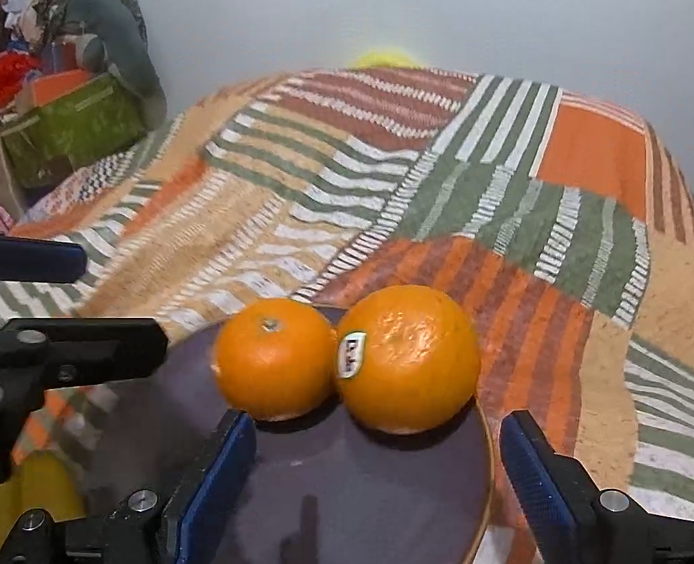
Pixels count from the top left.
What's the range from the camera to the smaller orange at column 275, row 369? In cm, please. About 18.2 centimeters.
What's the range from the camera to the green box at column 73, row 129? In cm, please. About 112.1 centimeters.
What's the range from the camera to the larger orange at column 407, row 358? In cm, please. About 16.3 centimeters.
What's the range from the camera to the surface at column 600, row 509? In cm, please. About 6.1 centimeters.
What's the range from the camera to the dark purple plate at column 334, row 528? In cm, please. About 15.4 centimeters.
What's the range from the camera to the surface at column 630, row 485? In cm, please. About 14.6 centimeters.
